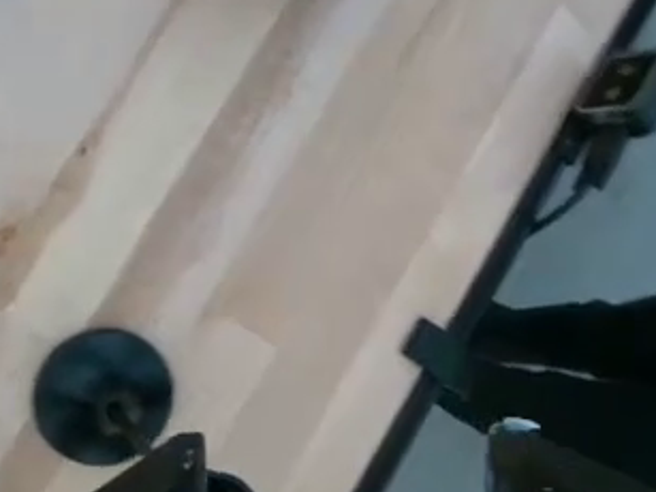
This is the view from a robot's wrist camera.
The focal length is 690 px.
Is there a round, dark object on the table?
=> Yes, there is a round, dark object on the table.
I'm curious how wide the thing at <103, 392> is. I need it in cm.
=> About 6.7 cm.
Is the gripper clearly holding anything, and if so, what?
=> Nothing clearly visible
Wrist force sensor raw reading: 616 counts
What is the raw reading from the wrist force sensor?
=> The wrist force sensor's raw reading is 616 counts.
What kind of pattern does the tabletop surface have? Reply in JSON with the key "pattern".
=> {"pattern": "wood grain"}
